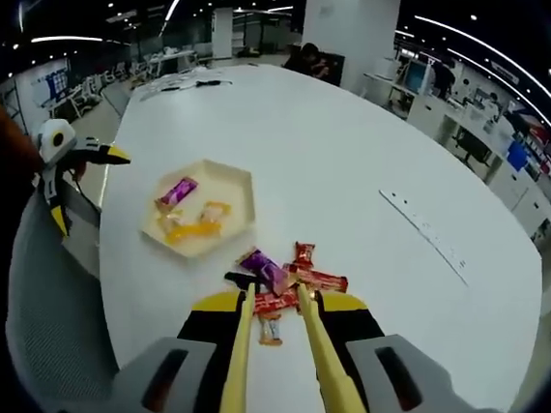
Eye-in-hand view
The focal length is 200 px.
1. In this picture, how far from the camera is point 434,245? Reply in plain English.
I'd say 318 mm.
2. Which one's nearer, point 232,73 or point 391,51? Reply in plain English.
Point 232,73, by the look of it.
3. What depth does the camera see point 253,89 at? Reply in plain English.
Looks like 886 mm.
